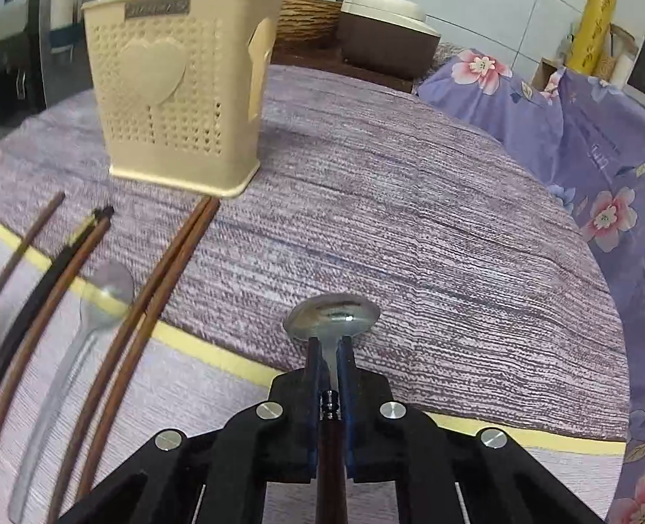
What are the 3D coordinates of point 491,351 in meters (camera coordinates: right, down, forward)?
(0.102, 0.054, 0.174)

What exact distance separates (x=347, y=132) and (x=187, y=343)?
284 millimetres

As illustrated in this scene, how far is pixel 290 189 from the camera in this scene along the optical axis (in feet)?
0.837

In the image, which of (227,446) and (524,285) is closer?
(227,446)

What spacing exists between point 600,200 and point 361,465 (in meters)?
0.754

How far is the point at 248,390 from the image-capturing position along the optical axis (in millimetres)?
143

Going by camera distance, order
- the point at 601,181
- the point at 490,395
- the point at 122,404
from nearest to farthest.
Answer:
1. the point at 122,404
2. the point at 490,395
3. the point at 601,181

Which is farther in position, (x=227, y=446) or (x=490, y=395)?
(x=490, y=395)

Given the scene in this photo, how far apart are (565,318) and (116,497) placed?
27.9 cm

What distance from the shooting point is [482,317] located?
193 mm

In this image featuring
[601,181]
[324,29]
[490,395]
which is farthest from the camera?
[324,29]

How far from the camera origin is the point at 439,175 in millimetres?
315

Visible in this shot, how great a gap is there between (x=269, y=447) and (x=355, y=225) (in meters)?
0.186

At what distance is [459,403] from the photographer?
0.149 meters

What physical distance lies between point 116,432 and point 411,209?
255 millimetres

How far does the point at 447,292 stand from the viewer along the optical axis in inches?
8.01

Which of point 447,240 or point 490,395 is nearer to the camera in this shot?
point 490,395

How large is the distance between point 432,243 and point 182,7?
0.236 metres

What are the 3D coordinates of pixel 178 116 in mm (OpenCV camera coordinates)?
(-99, -99, 193)

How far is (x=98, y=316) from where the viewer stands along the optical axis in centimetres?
15.0

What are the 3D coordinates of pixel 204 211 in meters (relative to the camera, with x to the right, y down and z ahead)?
(-0.082, -0.035, 0.214)

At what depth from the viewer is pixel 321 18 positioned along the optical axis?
2.096ft

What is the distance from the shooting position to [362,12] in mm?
527
